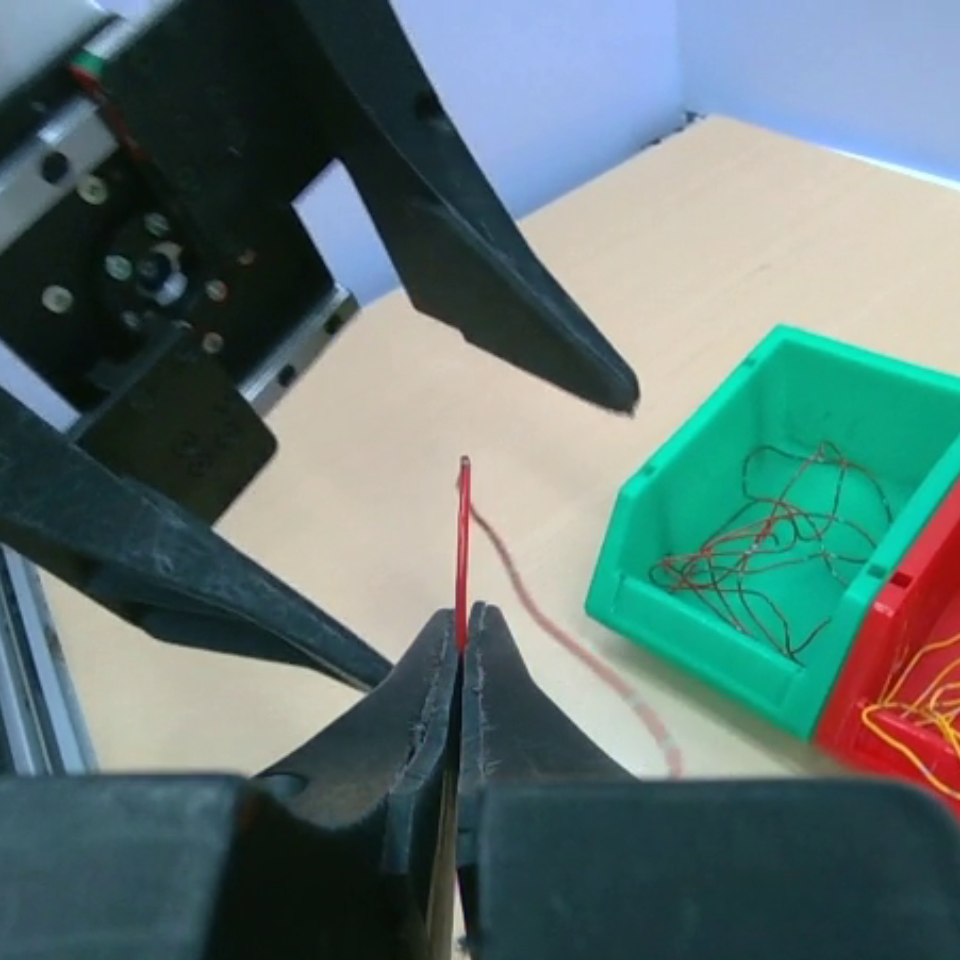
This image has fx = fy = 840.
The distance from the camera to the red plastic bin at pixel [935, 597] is 36cm.
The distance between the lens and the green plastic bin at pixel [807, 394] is 45cm.
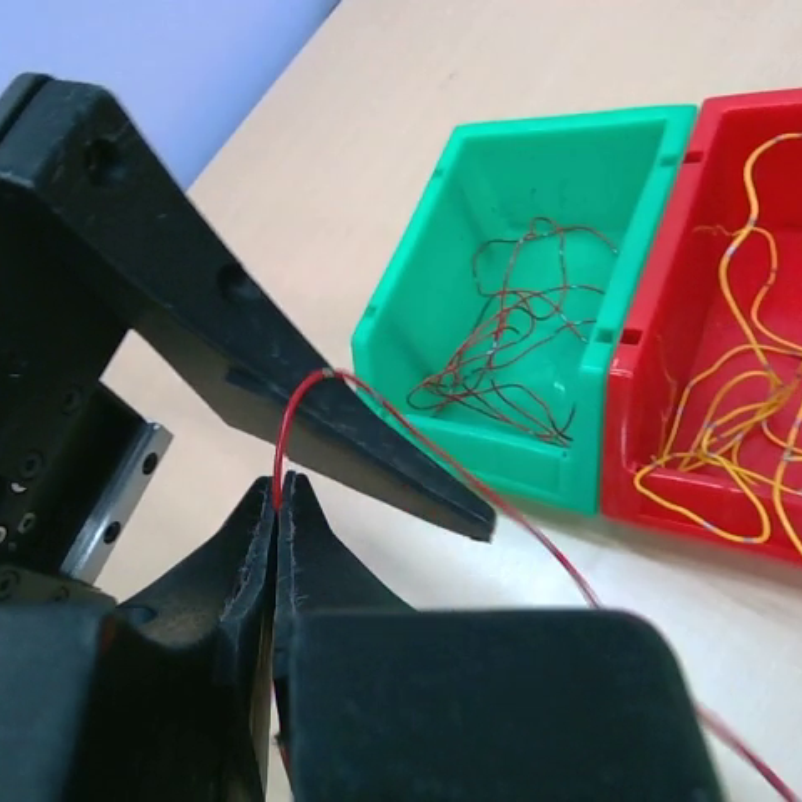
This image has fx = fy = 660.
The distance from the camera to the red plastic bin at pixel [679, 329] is 27cm.
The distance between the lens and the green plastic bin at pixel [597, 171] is 33cm.
